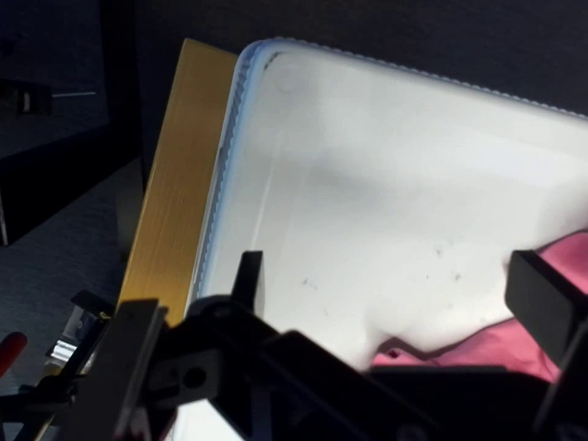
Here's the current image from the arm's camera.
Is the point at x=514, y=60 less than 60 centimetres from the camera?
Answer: No
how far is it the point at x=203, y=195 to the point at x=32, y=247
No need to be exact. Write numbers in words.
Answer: Ninety centimetres
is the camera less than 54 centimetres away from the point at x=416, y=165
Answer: Yes
